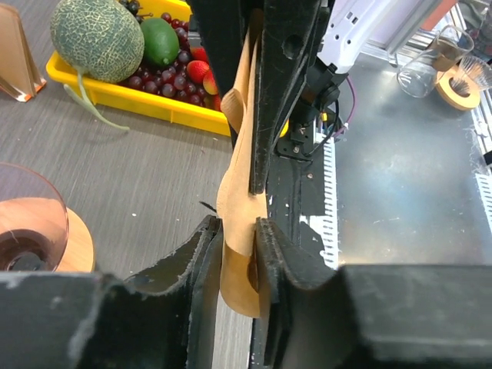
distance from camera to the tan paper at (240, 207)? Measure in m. ~0.143 m
